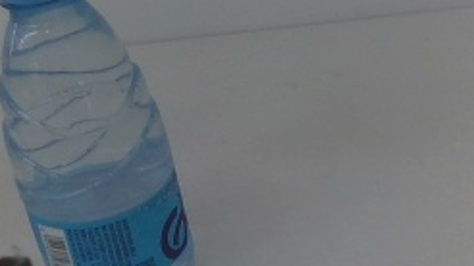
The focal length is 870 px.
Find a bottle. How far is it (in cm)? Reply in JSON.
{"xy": [85, 139], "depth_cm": 34.1}
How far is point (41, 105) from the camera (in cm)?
33.7
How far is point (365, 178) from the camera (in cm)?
46.4
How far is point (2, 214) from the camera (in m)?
0.479
